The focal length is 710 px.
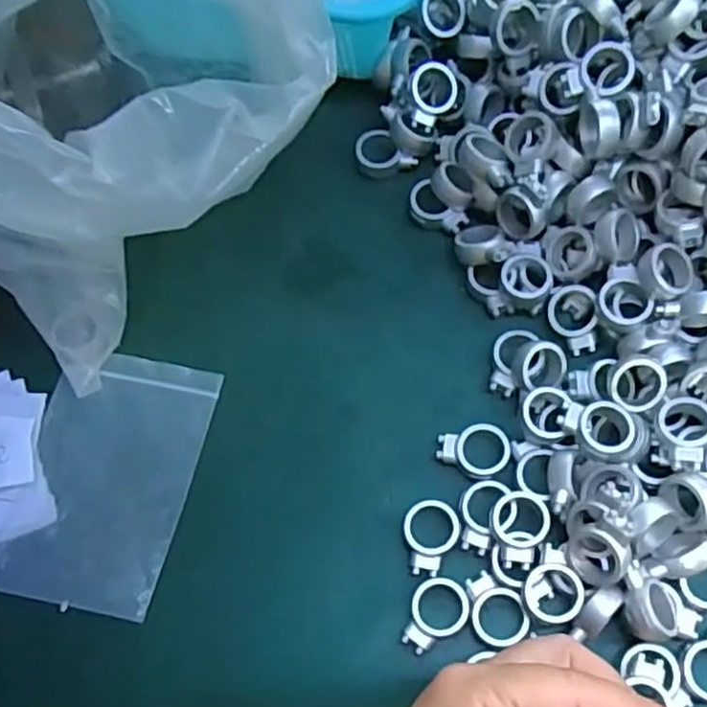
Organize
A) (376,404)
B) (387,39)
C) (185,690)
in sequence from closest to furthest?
(185,690) → (376,404) → (387,39)

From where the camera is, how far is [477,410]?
34.5 centimetres

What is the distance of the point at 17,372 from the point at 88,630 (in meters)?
0.135

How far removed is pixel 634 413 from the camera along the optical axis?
0.317 m

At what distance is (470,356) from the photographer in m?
0.359

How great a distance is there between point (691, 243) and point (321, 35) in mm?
190

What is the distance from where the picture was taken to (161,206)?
26.9cm

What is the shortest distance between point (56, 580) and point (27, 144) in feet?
0.629

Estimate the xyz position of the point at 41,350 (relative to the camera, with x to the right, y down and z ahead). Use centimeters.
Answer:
(-15.2, 0.2, 36.6)

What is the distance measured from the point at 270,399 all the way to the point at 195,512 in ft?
0.215

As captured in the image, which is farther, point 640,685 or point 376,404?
point 376,404

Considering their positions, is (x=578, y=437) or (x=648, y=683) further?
(x=578, y=437)

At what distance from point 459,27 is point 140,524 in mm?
311

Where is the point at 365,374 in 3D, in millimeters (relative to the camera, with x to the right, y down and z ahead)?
(7, 13, 365)

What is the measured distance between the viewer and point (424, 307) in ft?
1.237

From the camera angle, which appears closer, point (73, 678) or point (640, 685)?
point (640, 685)

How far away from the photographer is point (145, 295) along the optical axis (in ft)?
1.247

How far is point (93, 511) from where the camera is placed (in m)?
0.342

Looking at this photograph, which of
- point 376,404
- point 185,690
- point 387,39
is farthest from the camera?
point 387,39

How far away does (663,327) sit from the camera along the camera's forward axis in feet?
1.069

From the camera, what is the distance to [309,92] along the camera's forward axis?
1.048ft

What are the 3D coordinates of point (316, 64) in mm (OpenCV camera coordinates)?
(-14, -119, 323)

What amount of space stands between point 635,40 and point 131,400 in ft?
0.993
